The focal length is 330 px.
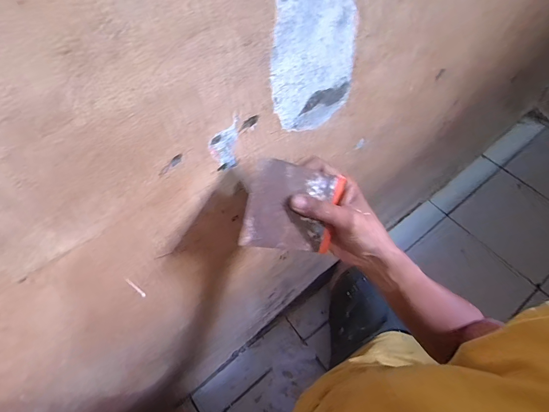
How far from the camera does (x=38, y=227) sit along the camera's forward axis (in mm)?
197

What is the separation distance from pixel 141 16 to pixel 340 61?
0.592 ft

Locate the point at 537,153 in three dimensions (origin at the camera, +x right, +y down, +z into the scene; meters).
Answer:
(0.868, -0.172, 1.080)

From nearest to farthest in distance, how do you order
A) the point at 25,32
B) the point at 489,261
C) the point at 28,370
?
the point at 25,32, the point at 28,370, the point at 489,261

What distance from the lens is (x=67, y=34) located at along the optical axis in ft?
0.465

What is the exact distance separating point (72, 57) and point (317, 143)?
251 millimetres

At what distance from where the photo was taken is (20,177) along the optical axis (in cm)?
16.8

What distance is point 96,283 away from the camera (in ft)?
0.890

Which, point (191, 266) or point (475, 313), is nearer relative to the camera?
point (191, 266)

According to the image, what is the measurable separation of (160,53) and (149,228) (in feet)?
0.470

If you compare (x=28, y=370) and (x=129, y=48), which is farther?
(x=28, y=370)

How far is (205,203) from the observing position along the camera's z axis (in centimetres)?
29.4

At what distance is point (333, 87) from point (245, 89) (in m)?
0.107

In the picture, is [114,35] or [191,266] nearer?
[114,35]

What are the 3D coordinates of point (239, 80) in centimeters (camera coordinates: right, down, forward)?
(-2.4, -8.6, 22.3)

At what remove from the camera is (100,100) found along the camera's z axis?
0.558ft

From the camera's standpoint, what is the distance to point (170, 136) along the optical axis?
21.8cm

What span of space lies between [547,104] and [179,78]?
1358mm

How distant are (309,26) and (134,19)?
5.01 inches

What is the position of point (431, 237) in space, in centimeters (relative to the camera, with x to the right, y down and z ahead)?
(55.5, 11.1, 115.9)

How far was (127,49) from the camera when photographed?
0.530ft

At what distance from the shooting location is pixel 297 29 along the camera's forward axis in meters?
0.229

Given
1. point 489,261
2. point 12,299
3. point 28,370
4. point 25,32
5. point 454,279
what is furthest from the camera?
point 454,279
